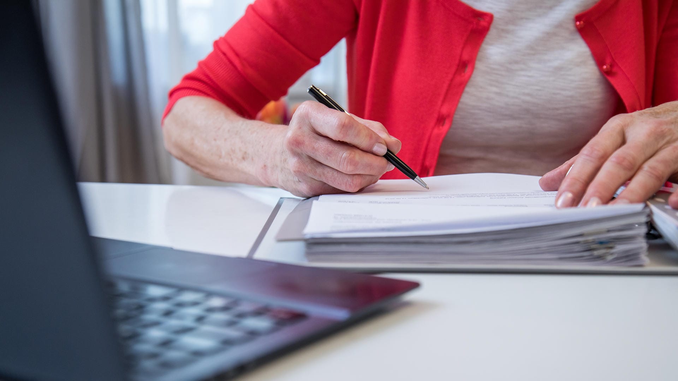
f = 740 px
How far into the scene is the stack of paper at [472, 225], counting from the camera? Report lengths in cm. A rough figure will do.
about 56 cm
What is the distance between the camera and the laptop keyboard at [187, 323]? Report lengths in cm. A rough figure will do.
about 42 cm
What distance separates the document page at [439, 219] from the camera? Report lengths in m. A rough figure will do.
about 0.58 m
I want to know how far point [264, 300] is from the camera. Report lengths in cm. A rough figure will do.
about 46 cm
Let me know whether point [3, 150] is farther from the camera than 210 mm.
yes
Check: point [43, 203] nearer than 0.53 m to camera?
yes
